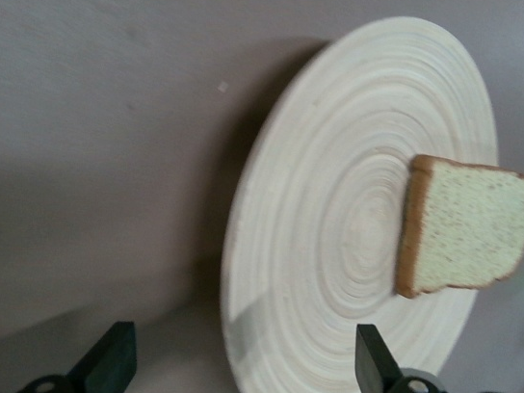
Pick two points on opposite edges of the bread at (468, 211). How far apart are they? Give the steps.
Actual size ≈ 10.5 cm
Endpoints: (457, 287), (476, 165)
Size in pixels = √((476 − 457)² + (287 − 165)²) = 123 px
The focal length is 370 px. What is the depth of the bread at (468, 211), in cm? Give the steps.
Depth = focal length × actual size / size in pixels = 370 × 10.5 / 123 = 31.6 cm
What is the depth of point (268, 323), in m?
0.205
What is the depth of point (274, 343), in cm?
21.1
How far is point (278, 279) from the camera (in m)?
0.214
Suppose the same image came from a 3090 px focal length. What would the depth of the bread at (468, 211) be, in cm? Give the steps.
Depth = focal length × actual size / size in pixels = 3090 × 10.5 / 123 = 263.8 cm
